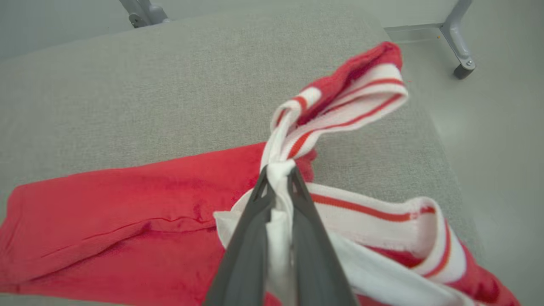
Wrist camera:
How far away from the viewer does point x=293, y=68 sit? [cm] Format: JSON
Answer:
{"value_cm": 27.9}
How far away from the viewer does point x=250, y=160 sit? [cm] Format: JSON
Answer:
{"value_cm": 22.0}
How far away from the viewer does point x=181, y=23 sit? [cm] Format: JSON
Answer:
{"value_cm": 32.5}
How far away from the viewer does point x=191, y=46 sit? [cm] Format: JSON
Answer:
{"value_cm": 30.1}
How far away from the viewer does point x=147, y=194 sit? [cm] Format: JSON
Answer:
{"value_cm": 20.6}
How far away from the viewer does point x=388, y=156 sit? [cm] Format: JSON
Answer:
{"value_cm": 22.8}
